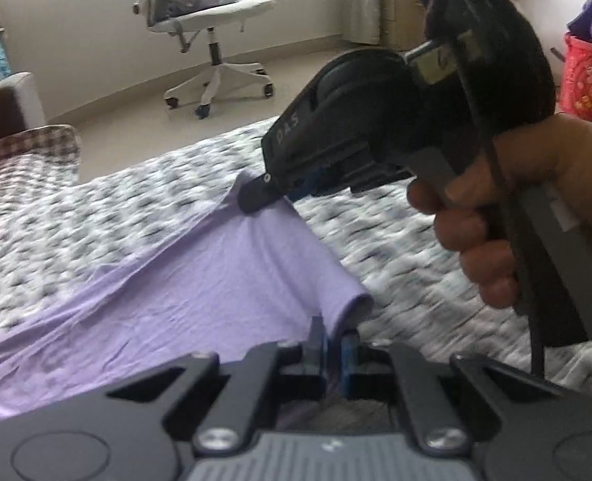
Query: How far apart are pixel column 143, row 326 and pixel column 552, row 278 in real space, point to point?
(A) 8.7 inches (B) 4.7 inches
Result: (A)
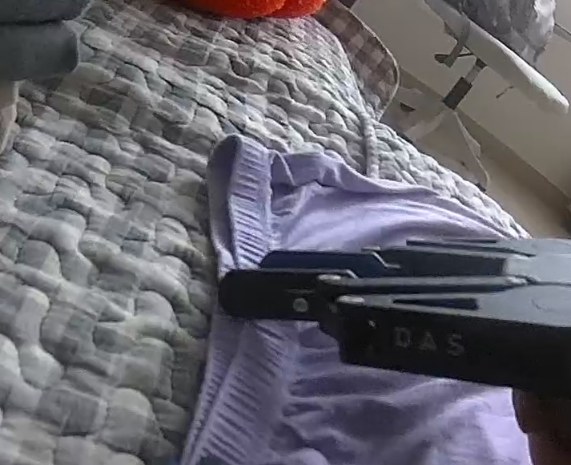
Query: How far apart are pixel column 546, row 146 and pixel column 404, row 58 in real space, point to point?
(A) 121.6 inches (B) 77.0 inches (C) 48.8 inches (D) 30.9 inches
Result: (D)
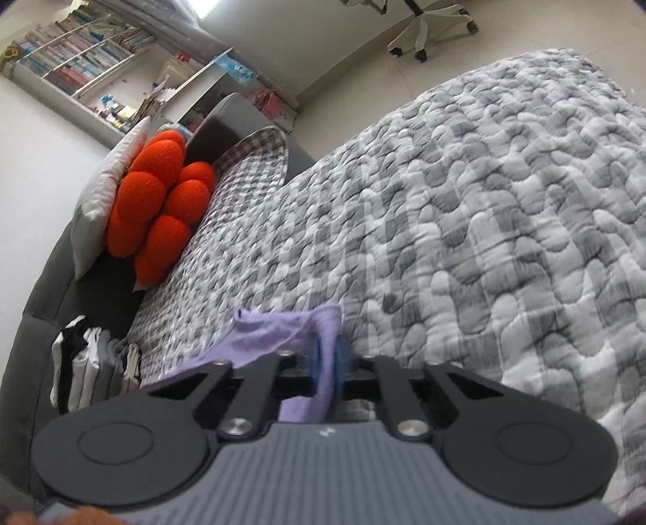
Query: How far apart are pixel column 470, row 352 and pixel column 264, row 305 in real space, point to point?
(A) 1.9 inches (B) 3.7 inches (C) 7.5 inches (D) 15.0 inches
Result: (C)
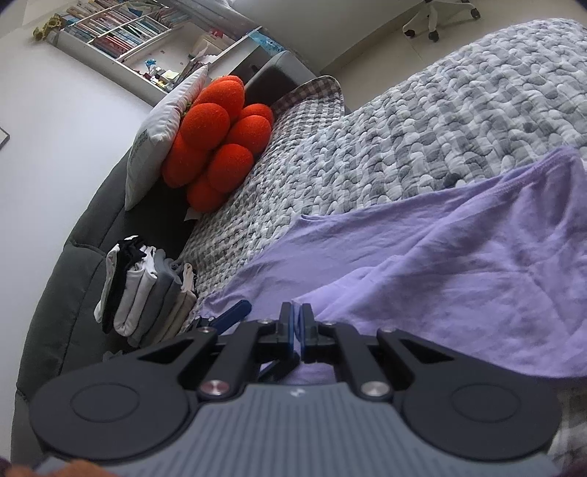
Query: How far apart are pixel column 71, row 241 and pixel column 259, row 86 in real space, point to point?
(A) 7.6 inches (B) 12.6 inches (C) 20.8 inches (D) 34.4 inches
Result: (D)
